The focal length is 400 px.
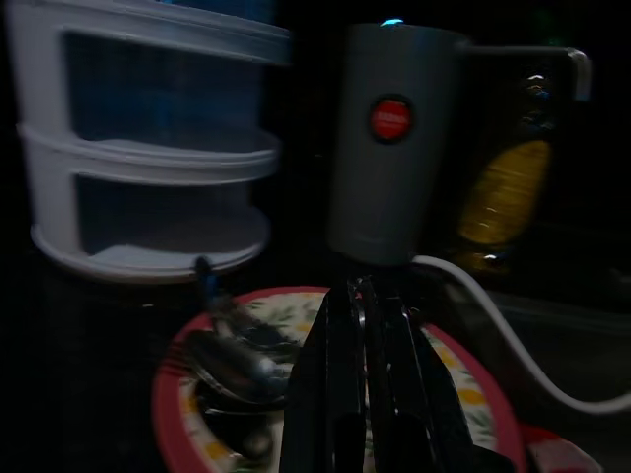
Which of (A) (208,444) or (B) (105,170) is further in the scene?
(B) (105,170)

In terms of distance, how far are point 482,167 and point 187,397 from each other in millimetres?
414

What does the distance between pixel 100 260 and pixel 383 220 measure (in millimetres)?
281

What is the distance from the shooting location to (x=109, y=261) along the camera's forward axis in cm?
35.0

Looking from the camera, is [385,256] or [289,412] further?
[385,256]

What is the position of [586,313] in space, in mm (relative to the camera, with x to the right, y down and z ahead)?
(322, 94, 482)

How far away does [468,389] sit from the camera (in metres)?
0.273

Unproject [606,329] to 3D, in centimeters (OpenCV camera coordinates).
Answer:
(34.7, 11.2, 48.1)

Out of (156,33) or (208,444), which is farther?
(156,33)

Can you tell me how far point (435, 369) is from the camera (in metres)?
0.073

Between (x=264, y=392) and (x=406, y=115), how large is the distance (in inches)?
11.29

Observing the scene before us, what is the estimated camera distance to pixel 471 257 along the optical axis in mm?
512

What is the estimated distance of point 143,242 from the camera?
1.264 feet

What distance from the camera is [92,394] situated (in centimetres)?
24.0

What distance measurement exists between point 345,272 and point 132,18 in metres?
0.299

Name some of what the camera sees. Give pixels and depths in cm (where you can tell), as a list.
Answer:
- white tiered container [149,147]
- spoon [231,360]: 24.2 cm
- grey cup [393,139]: 40.1 cm

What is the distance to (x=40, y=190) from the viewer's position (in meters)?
0.340

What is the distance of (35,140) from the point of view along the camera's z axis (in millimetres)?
315
